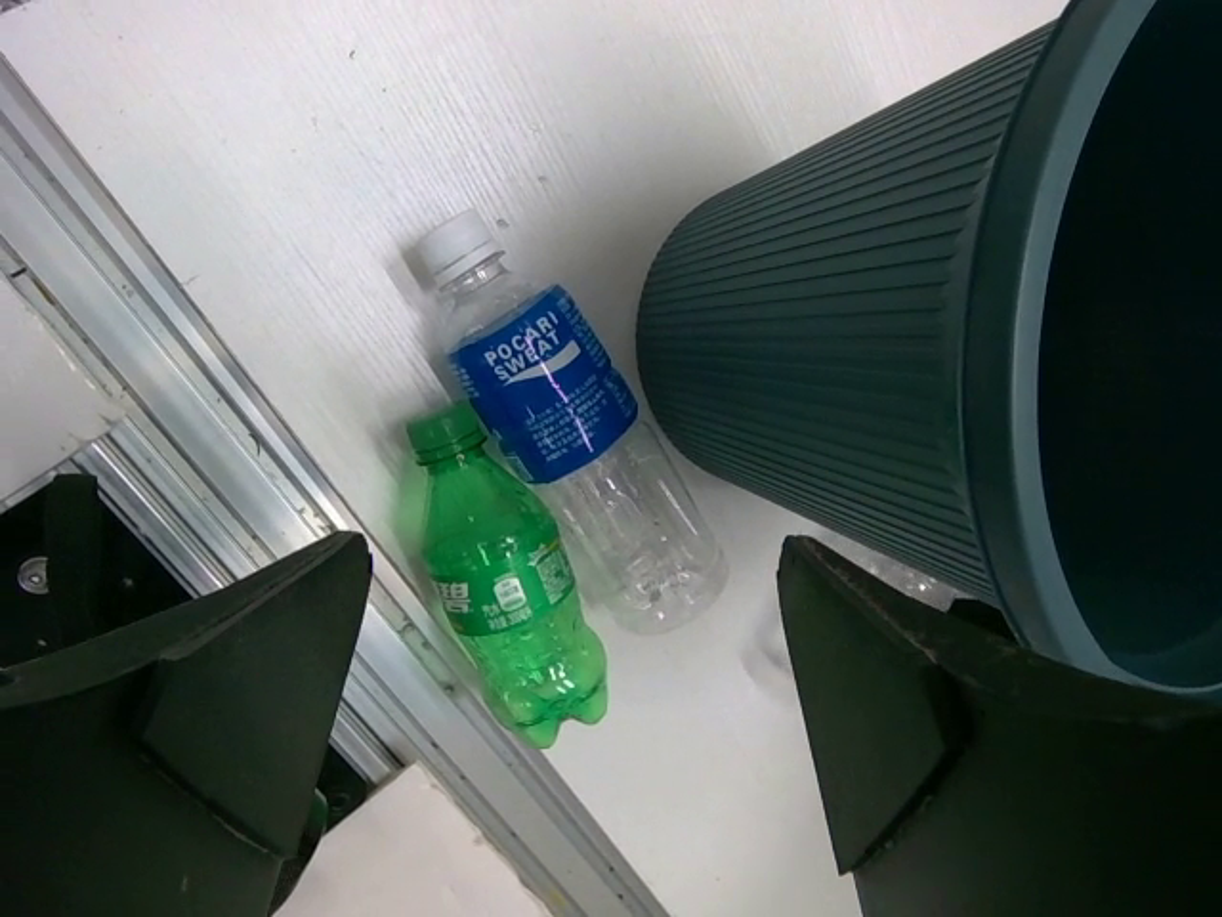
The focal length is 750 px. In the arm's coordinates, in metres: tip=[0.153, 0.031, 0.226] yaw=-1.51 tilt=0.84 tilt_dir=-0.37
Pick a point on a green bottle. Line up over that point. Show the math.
Green bottle: pixel (501, 593)
Spot straight below the gripper: (391, 440)
Error right in the image ~ 0.033 m
Error up in the image ~ -0.061 m
Image right, in the arm's axes = (cos(yaw), sin(yaw)) = (cos(-1.51), sin(-1.51)) = (0.061, -0.998)
Image up, in the arm's axes = (-sin(yaw), cos(yaw)) = (0.998, 0.061)
Move = error right * image right + error up * image up = 0.033 * (0.061, -0.998) + (-0.061) * (0.998, 0.061) = (-0.059, -0.037) m
Target = tip + move = (0.153, 0.031) + (-0.059, -0.037) = (0.094, -0.006) m
Distance to move = sqrt((-0.059)**2 + (-0.037)**2) = 0.070 m
Lined up before moving (within 0.02 m)? 0.070 >= 0.02, so no
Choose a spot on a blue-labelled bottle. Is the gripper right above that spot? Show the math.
Blue-labelled bottle: pixel (552, 411)
Spot straight below the gripper: (391, 440)
Error right in the image ~ 0.057 m
Error up in the image ~ 0.016 m
Image right, in the arm's axes = (cos(yaw), sin(yaw)) = (cos(-1.51), sin(-1.51)) = (0.061, -0.998)
Image up, in the arm's axes = (-sin(yaw), cos(yaw)) = (0.998, 0.061)
Move = error right * image right + error up * image up = 0.057 * (0.061, -0.998) + 0.016 * (0.998, 0.061) = (0.019, -0.056) m
Target = tip + move = (0.153, 0.031) + (0.019, -0.056) = (0.172, -0.025) m
Distance to move = sqrt(0.019**2 + (-0.056)**2) = 0.059 m
Lined up (within 0.02 m)? 0.059 >= 0.02, so no
